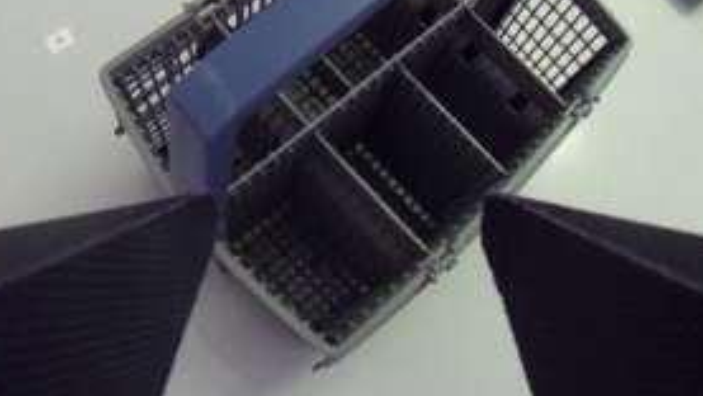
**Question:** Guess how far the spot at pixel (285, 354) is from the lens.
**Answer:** About 0.319m.

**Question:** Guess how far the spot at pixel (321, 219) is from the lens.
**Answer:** About 0.300m.

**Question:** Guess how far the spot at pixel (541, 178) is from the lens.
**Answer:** About 0.371m.

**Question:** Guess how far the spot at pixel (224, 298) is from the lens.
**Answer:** About 0.321m.

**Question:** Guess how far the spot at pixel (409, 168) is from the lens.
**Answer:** About 0.314m.

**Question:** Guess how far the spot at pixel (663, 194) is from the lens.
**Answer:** About 0.384m.

